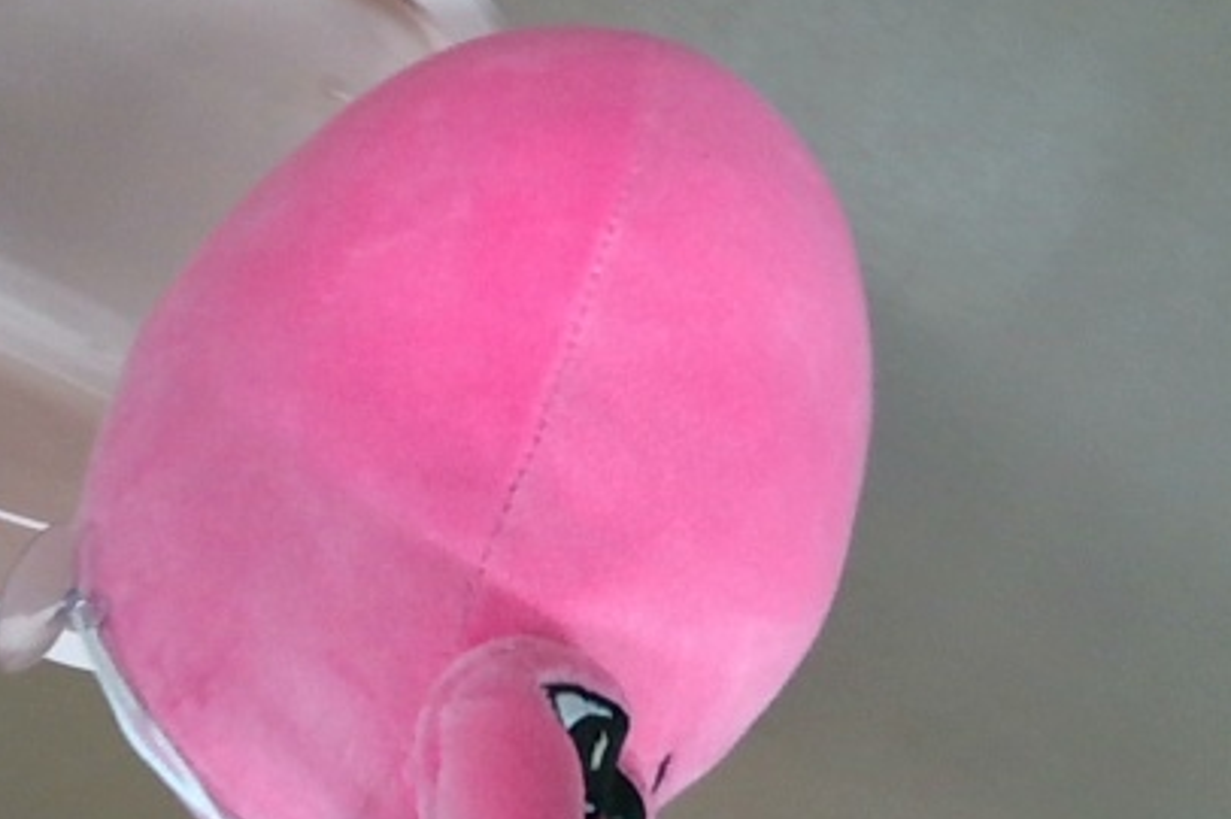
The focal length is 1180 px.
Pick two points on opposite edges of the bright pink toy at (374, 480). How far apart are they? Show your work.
Actual size: about 12.4 cm
Edge pixels: (138, 345), (765, 703)
Apparent size = sqrt((765 - 138)^2 + (703 - 345)^2) = 722 px
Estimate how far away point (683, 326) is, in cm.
18.6
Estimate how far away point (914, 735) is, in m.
0.588
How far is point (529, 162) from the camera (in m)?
0.194
